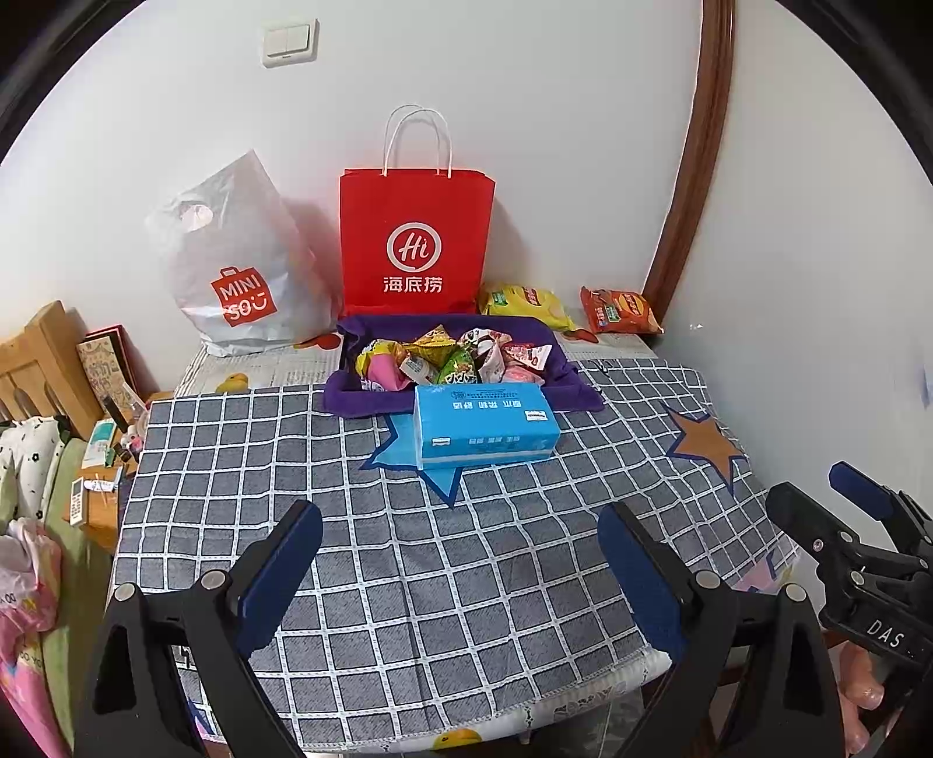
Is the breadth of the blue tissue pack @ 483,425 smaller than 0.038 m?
nope
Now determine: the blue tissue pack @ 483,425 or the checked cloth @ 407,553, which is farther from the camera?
The blue tissue pack is farther.
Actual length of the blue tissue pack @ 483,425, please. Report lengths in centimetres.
I make the blue tissue pack @ 483,425 about 15.8 cm.
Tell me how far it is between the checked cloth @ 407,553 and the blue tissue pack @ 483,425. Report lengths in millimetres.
My estimate is 154 mm.
